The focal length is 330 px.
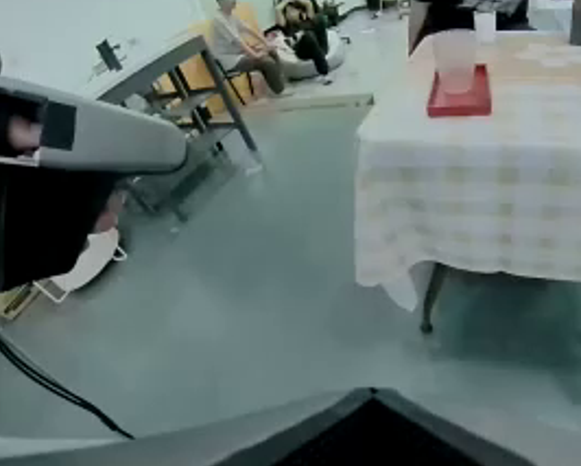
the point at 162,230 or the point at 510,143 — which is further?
the point at 162,230

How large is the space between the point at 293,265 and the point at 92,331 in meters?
0.960

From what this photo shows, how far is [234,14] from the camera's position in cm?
296.0

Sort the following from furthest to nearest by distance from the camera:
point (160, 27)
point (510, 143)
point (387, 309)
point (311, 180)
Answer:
point (160, 27) → point (311, 180) → point (387, 309) → point (510, 143)

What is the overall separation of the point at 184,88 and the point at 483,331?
6.666 feet

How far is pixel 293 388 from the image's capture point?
2.988ft

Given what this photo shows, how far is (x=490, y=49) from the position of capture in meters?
0.605

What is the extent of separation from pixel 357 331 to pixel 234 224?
85.9cm

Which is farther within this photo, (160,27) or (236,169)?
(160,27)

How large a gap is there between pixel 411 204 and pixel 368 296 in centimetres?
58.7

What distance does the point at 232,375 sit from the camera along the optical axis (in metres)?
1.017

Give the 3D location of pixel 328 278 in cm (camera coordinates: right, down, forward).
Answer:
(13.0, 16.2, 115.4)

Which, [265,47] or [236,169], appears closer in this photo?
[236,169]

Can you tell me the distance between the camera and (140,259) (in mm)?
1688

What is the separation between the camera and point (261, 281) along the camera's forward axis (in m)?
1.270

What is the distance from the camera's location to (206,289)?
1.348 meters

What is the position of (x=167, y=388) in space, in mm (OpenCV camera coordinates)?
(-425, 507, 1069)

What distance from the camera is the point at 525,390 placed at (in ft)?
2.070

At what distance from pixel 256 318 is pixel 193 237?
673 millimetres

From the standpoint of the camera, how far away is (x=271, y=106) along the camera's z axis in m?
2.803

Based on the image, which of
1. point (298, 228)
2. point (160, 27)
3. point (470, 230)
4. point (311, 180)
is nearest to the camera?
point (470, 230)

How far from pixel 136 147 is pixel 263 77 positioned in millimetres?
3752

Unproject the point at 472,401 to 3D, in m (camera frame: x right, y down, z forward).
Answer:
(0.425, 0.425, 0.678)
